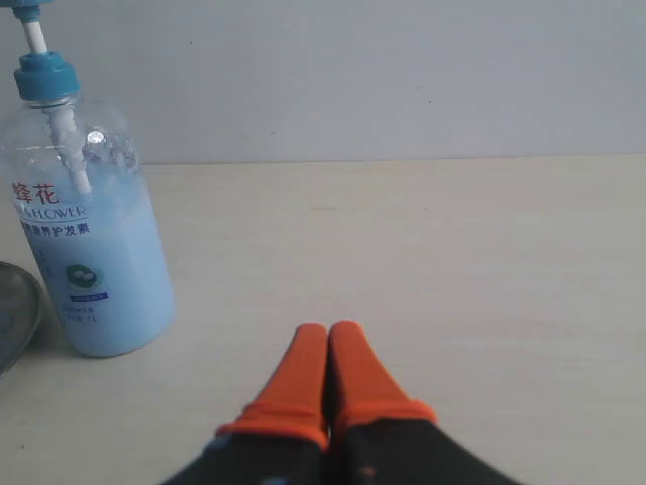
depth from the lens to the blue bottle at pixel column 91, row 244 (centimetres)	34
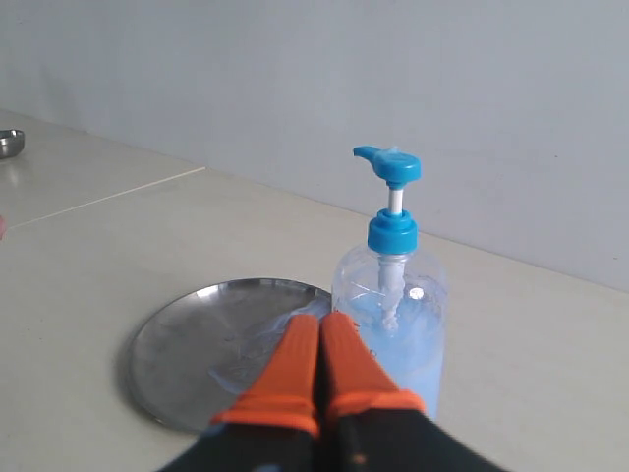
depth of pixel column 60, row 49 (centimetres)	129
